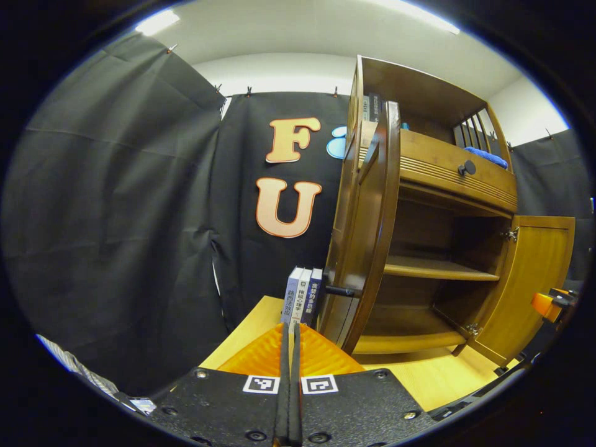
depth to point x=393, y=115: 5.3 inches
larger camera distance point x=398, y=308 or point x=214, y=156: point x=214, y=156
farther-by point x=324, y=190 vs point x=316, y=310: 13.3 inches
true distance point x=398, y=308 to point x=324, y=190: 29.2 inches
